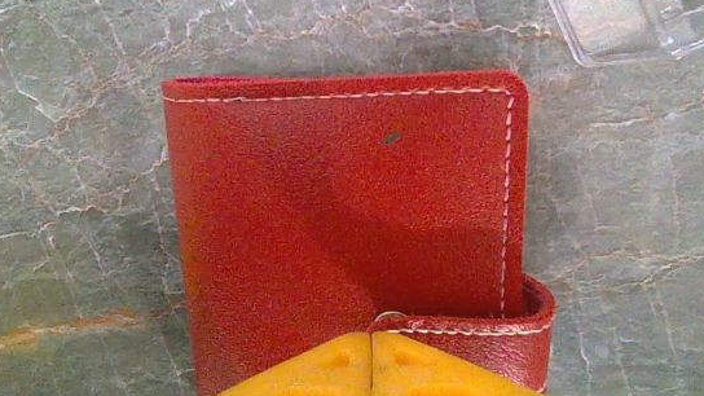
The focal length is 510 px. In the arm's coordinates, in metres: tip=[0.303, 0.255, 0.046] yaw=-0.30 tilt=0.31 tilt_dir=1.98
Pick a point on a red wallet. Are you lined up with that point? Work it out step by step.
Red wallet: pixel (347, 202)
Spot straight below the gripper: (382, 329)
Gap right in the image ≈ -0.007 m
Gap up in the image ≈ 0.027 m
Image right, in the arm's axes = (cos(yaw), sin(yaw)) = (cos(-0.30), sin(-0.30)) = (0.955, -0.296)
Image up, in the arm's axes = (-sin(yaw), cos(yaw)) = (0.296, 0.955)
Move = gap right × image right + gap up × image up = -0.007 × (0.955, -0.296) + 0.027 × (0.296, 0.955) = (0.001, 0.028) m
New position = tip + move = (0.303, 0.255) + (0.001, 0.028) = (0.304, 0.283) m
Distance to move = √(0.001² + 0.028²) = 0.028 m
Lined up (within 0.02 m)? 0.028 ≥ 0.02, so no
